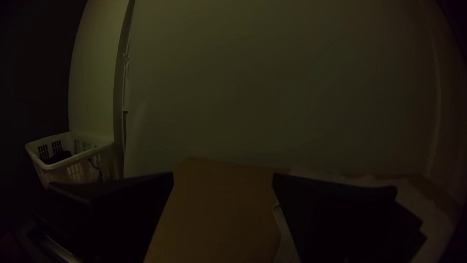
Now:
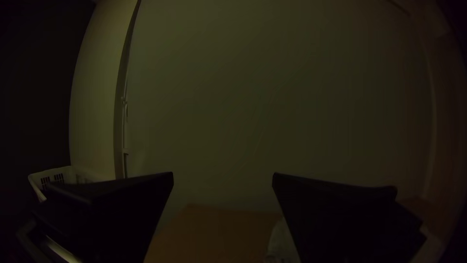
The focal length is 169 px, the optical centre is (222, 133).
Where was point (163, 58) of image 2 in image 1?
[167, 15]
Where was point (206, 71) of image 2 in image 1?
[211, 24]
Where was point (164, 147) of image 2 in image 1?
[165, 99]
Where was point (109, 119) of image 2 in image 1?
[110, 77]
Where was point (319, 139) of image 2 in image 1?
[325, 96]
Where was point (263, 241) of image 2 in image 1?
[270, 194]
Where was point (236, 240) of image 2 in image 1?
[240, 192]
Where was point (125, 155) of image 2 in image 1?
[125, 112]
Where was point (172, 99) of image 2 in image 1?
[176, 51]
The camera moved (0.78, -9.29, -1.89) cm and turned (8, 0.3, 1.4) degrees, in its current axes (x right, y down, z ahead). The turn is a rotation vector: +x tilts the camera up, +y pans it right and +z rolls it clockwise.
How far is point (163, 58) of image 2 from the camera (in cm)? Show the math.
In image 1: (167, 15)
Lens distortion: too large to triangulate
Estimated depth ≈ 62.9 cm
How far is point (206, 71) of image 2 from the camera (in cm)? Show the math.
In image 1: (211, 24)
Lens distortion: too large to triangulate
Estimated depth ≈ 60.3 cm
